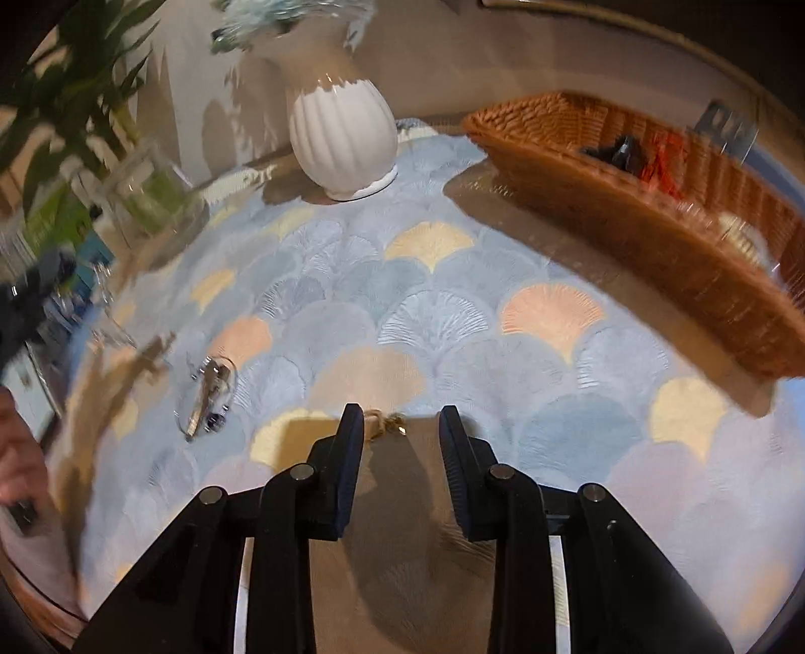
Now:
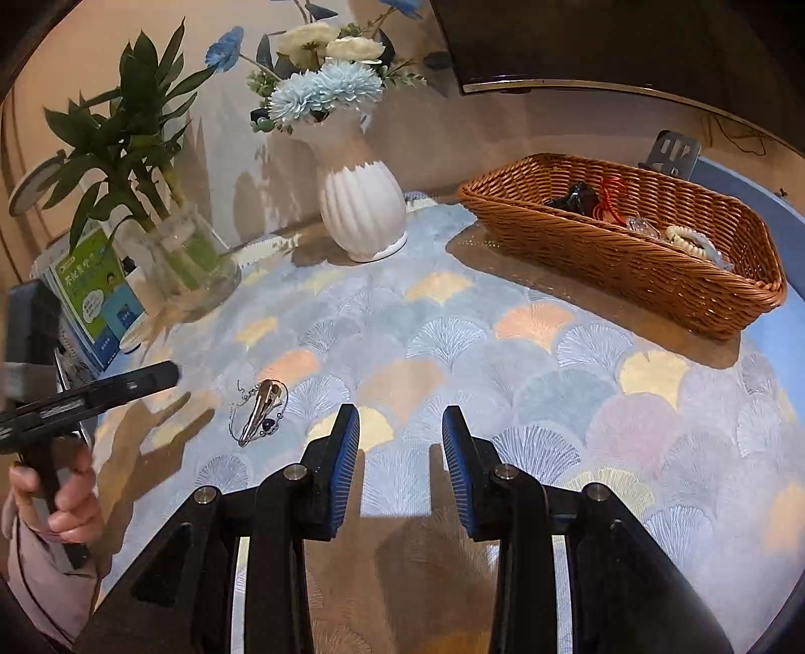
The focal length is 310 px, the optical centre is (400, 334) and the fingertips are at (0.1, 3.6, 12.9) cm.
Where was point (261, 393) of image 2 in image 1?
[206, 377]
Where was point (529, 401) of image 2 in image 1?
[534, 437]
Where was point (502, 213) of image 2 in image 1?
[520, 155]
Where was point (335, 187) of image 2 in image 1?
[306, 111]
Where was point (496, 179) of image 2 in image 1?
[516, 111]
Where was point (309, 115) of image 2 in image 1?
[271, 26]
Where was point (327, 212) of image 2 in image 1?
[296, 141]
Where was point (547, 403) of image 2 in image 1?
[557, 444]
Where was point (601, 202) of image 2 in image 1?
[650, 165]
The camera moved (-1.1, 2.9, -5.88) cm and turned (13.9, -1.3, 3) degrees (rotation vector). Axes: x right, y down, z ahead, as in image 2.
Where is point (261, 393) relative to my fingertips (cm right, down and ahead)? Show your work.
Match in image 1: (206, 377)
Lens distortion: significant, but it mostly cancels in the depth
Corrected for the turn = (206, 377) rotated by (-13.9, 1.3, -3) degrees = (207, 468)
Disparity in y = 468 - 393 = 75 px
Pixels from centre = 468 - 334 = 134 px
Depth = (focal length · move down - pixels from centre · move ahead) / disparity = (310 · 2.9 - 134 · (-5.88)) / 75 = (899 - (-787.92)) / 75 = 1686.92 / 75 = 22.5 cm
Right of the camera ≈ -11.0 cm
Down from the camera ≈ 4.7 cm
Offset = (right, down, depth) - fingertips = (-11.0, 4.7, 22.5) - (0.1, 3.6, 12.9) = (-11.1, 1.1, 9.6) cm
If I closed now, would that point be between the fingertips? no
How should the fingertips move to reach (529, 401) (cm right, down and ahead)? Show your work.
Match in image 1: (534, 437)
Lens distortion: significant, but it mostly cancels in the depth
Corrected for the turn = (534, 437) rotated by (-13.9, 1.3, -3) degrees = (567, 523)
Disparity in y = 523 - 401 = 122 px
Pixels from centre = 523 - 334 = 189 px
Depth = (focal length · move down - pixels from centre · move ahead) / disparity = (310 · 2.9 - 189 · (-5.88)) / 122 = (899 - (-1111.32)) / 122 = 2010.32 / 122 = 16.5 cm
Right of the camera ≈ 7.4 cm
Down from the camera ≈ 3.8 cm
Offset = (right, down, depth) - fingertips = (7.4, 3.8, 16.5) - (0.1, 3.6, 12.9) = (7.3, 0.2, 3.6) cm
If I closed now, would that point be between the fingertips? no
